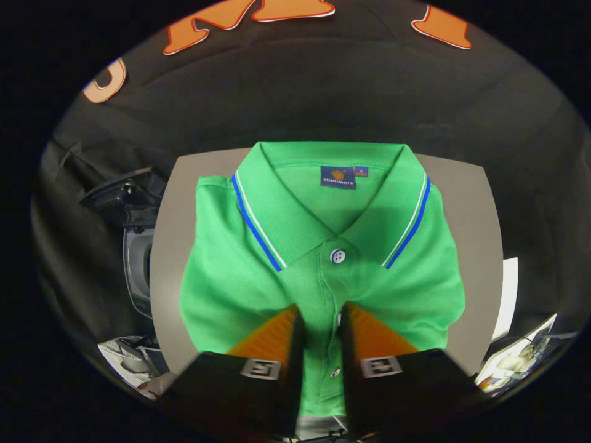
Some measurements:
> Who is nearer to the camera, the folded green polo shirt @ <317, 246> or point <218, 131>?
the folded green polo shirt @ <317, 246>
